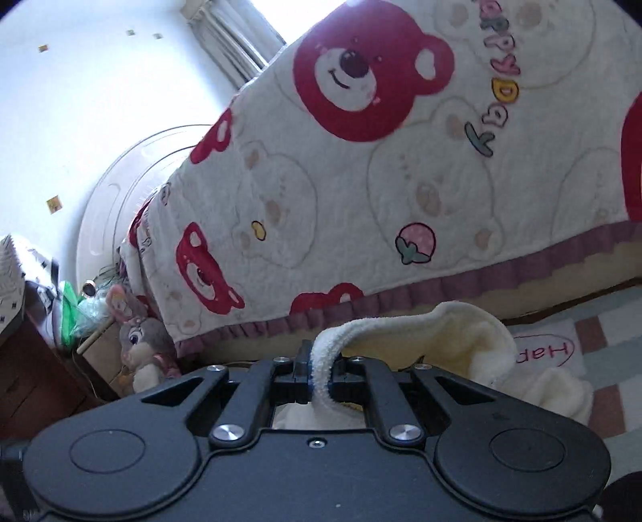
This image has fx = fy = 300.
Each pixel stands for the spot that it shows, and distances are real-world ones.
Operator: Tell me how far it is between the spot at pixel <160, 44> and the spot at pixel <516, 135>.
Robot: 258.9 cm
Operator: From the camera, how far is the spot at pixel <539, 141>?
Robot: 27.4 cm
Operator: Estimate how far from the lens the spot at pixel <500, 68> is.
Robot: 25.3 cm
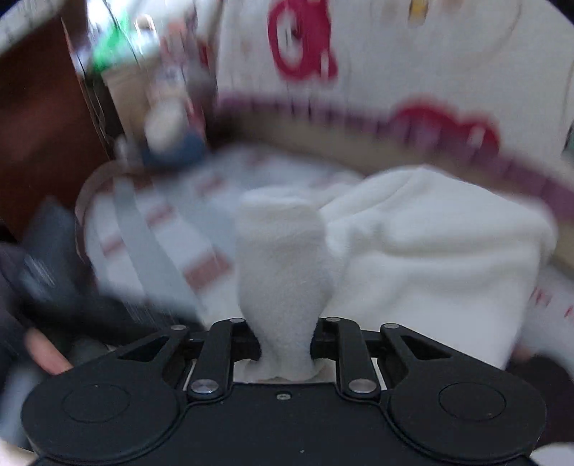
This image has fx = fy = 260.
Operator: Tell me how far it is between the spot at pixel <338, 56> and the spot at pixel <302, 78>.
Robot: 11.8 cm
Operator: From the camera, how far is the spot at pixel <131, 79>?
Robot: 62.0 cm
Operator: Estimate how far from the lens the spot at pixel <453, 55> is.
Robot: 23.6 cm
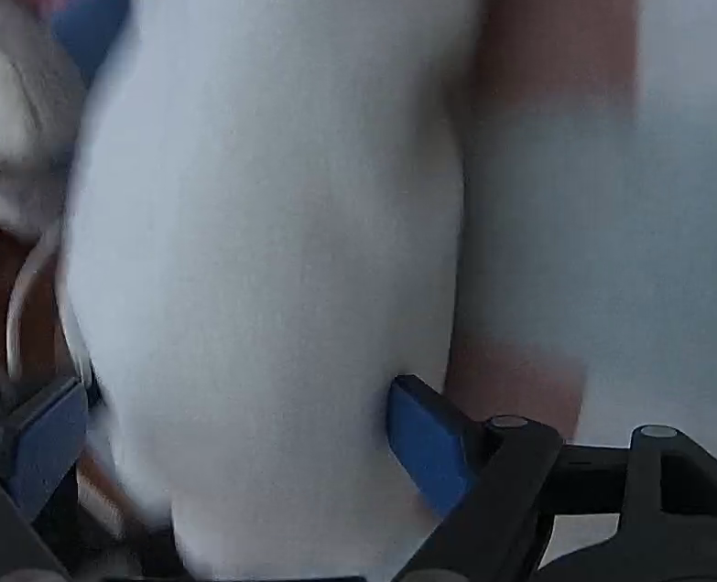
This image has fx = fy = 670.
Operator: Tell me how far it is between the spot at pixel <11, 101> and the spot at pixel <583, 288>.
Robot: 36.9 cm
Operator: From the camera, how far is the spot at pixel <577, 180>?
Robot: 19.6 cm
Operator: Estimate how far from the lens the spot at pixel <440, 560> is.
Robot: 6.6 cm
